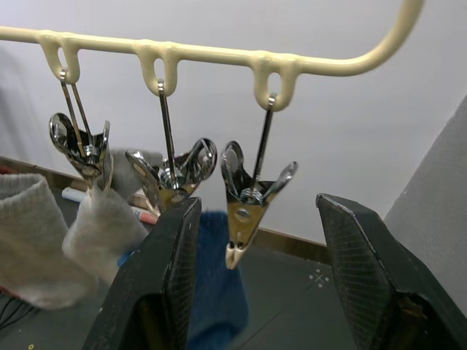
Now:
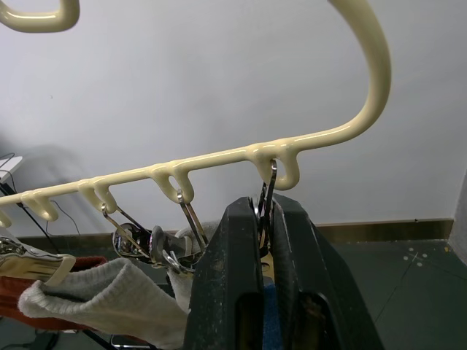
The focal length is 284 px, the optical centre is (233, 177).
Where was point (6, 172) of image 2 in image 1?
out of view
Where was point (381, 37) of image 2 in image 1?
moved
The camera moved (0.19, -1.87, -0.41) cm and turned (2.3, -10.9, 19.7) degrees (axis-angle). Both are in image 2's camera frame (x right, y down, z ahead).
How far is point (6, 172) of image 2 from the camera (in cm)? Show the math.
Match in image 1: out of view, so can't triangulate
Depth by eye: about 94.7 cm
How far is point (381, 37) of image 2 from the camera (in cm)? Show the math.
Match in image 1: it moved, so can't triangulate
Depth by eye: about 7.8 cm
